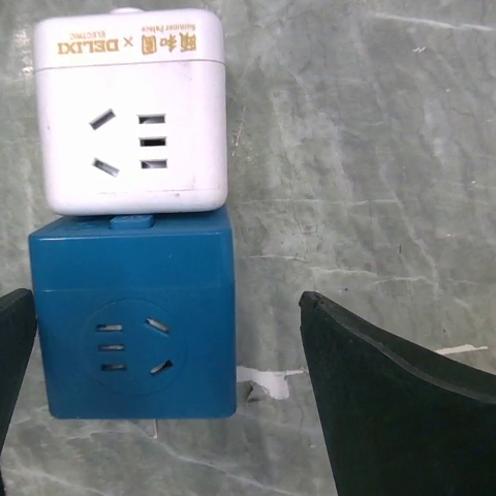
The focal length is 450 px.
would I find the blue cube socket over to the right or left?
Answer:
Left.
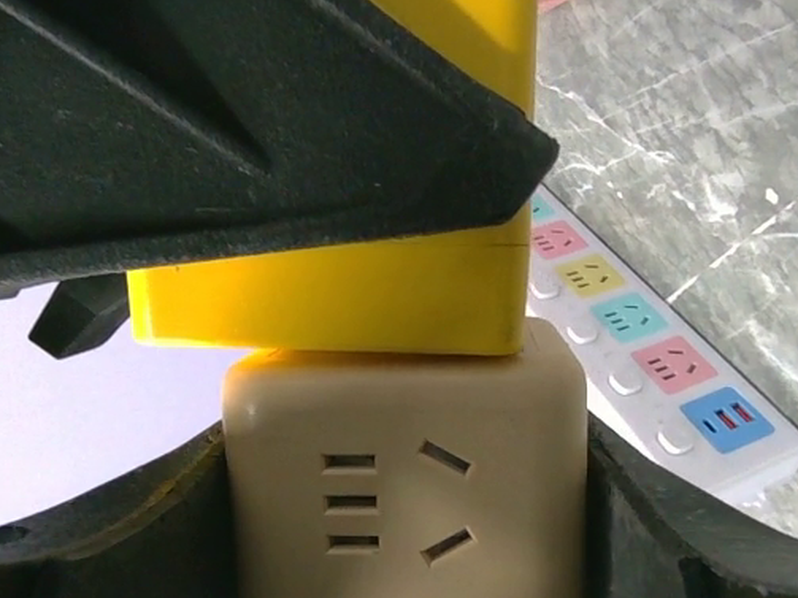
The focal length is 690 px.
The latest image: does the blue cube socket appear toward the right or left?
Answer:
Right.
